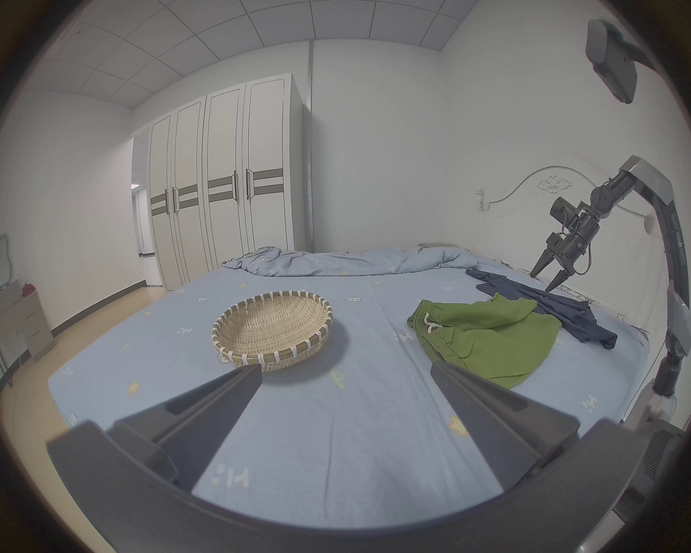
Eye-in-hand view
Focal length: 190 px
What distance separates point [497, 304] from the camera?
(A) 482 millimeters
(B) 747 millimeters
(A) 482 millimeters
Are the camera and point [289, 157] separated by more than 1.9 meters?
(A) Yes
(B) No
(B) No
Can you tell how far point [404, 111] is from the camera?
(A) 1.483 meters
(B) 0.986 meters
(A) 1.483 meters
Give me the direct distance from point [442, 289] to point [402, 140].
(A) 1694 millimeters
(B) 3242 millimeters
(A) 1694 millimeters
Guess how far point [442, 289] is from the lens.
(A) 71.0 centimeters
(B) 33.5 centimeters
(A) 71.0 centimeters
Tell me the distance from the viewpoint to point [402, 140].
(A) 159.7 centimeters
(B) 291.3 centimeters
(A) 159.7 centimeters
